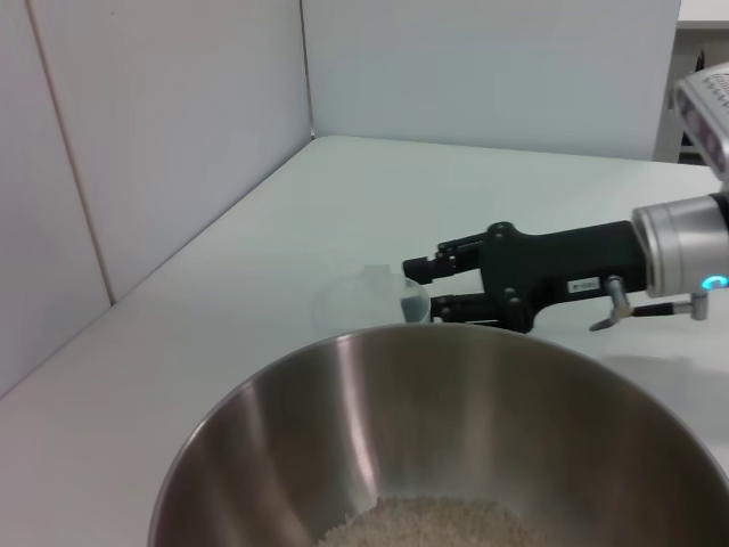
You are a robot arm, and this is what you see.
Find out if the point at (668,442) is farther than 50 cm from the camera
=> No
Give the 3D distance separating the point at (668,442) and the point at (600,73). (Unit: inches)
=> approx 20.5 in
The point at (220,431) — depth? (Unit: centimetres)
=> Maybe 31.0 cm.
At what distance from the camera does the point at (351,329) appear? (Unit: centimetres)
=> Looks like 51.4 cm.
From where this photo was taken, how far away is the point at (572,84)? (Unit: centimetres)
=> Approximately 73.7 cm.
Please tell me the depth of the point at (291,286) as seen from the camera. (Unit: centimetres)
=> Estimated at 57.0 cm.
